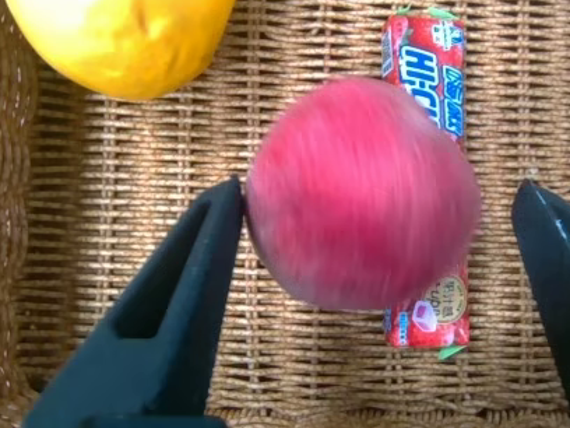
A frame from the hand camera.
Please determine how far apart the point at (x=552, y=3) and the red candy stick at (x=428, y=66) are. (in millimeters)
Around 75 mm, point to point.

Quick one: depth of the red candy stick at (x=428, y=66) in millimeters?
Somewhere near 165 mm.

Find which of the point at (x=562, y=213) and the point at (x=552, y=3) lies farther from the camera.
The point at (x=552, y=3) is the farther one.

If you measured from the camera, would the point at (x=111, y=13) or the point at (x=46, y=269) be closer?
The closer one is the point at (x=111, y=13).

closest to cam between the point at (x=405, y=38) and the point at (x=192, y=113)?
The point at (x=405, y=38), by the look of it.

